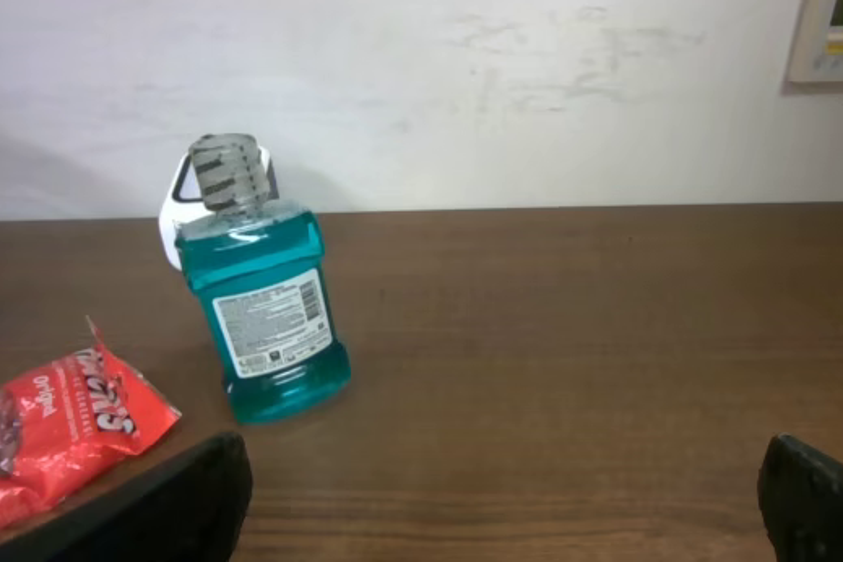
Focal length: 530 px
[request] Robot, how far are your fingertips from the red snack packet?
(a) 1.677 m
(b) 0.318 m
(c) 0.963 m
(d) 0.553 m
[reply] b
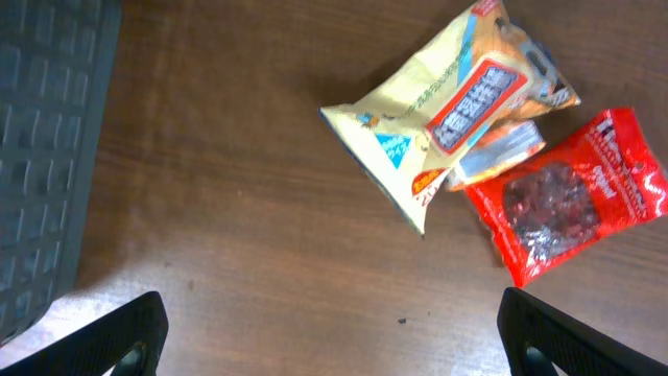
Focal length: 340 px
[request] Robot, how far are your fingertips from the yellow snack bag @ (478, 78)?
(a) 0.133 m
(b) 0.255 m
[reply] b
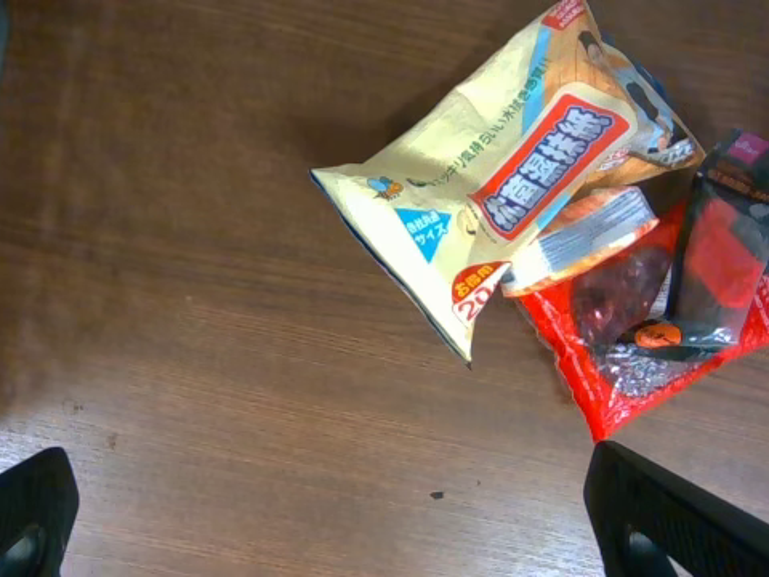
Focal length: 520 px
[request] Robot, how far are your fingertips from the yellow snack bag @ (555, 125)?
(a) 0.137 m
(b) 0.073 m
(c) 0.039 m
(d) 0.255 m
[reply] d
